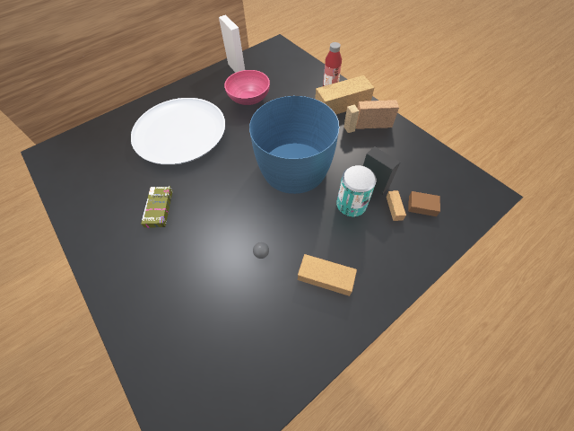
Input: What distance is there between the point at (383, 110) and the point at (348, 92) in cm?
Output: 12.3
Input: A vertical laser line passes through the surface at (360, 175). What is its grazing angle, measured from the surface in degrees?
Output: 90
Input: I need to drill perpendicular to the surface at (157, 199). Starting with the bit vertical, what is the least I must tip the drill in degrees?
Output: 0
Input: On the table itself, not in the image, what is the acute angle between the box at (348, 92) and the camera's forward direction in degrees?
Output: 71
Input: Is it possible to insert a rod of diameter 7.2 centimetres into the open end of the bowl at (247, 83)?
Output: Yep.
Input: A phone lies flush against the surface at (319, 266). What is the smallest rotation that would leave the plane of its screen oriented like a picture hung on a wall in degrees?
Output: 90
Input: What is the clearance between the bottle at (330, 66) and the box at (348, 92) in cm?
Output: 3.4
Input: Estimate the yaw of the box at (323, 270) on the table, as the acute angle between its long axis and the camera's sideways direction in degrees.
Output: 18
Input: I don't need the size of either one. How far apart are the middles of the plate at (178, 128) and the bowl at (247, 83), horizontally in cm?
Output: 24.7
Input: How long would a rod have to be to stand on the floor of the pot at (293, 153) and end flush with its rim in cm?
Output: 14.6
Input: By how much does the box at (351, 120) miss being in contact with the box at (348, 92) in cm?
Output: 5.7
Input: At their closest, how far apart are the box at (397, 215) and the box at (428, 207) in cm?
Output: 1.9
